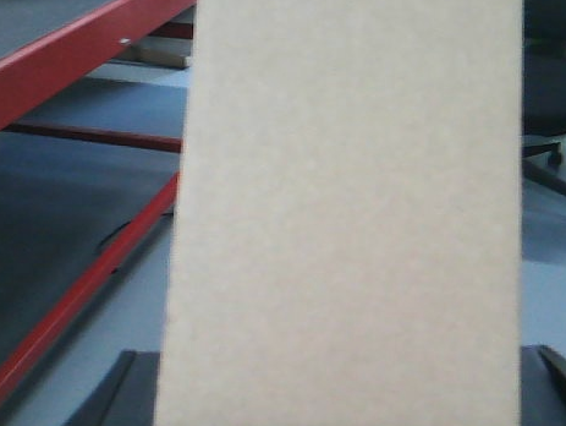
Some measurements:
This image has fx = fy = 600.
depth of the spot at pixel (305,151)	9.1 cm.
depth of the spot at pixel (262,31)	9.3 cm.
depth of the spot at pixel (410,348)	8.7 cm.
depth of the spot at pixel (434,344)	8.6 cm.
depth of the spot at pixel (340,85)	9.2 cm.
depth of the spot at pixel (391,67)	9.2 cm.
